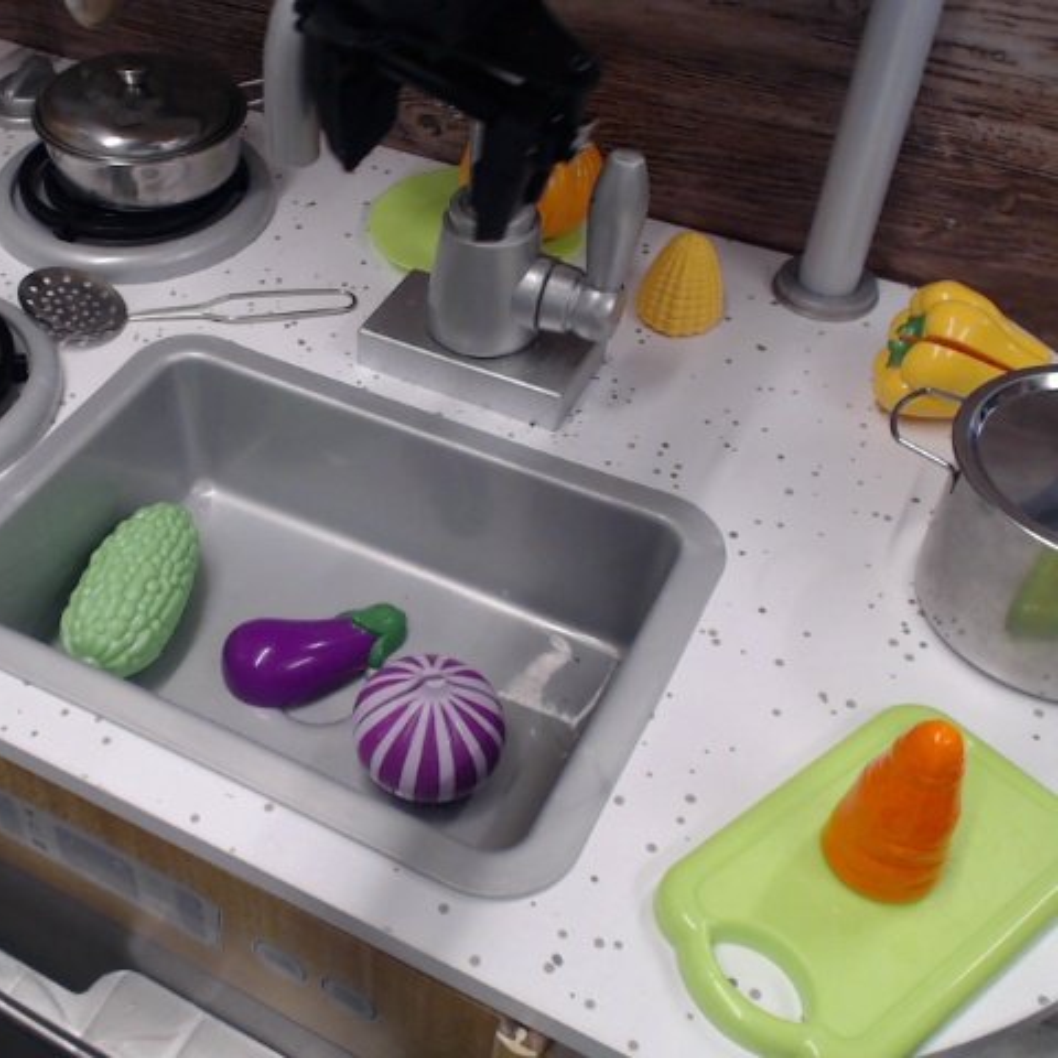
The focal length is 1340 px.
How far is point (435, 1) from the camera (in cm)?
35.3
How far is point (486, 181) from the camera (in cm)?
38.7
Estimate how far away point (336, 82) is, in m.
0.400
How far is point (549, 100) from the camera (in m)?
0.364
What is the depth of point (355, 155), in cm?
43.0
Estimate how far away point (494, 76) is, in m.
0.380
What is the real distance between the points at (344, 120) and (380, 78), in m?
0.018
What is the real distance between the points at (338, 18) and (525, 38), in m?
0.061
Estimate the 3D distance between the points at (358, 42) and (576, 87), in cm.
7.8
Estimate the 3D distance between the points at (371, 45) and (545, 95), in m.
0.060
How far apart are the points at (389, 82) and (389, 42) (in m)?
0.033
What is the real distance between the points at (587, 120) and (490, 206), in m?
0.039
